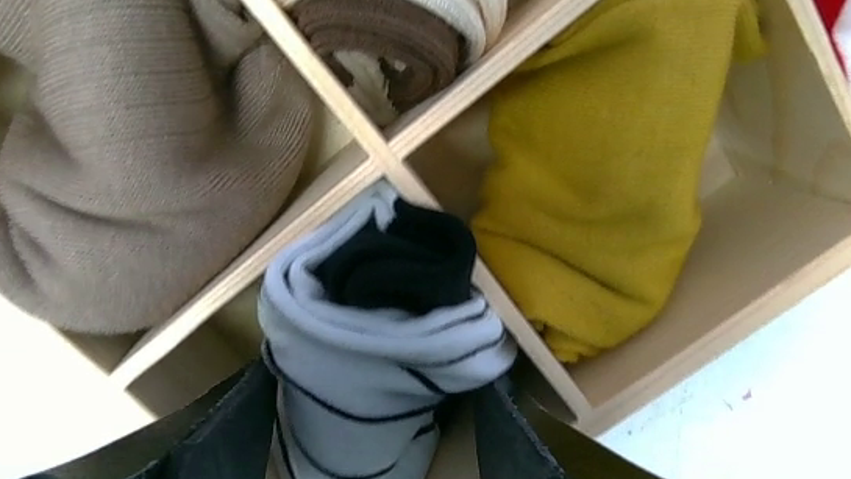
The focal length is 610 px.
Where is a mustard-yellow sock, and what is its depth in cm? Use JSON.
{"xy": [586, 222], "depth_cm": 12.7}
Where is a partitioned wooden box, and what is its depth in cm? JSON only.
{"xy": [798, 191], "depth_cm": 13.6}
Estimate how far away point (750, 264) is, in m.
0.132
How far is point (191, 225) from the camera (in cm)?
11.8
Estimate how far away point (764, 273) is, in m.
0.128
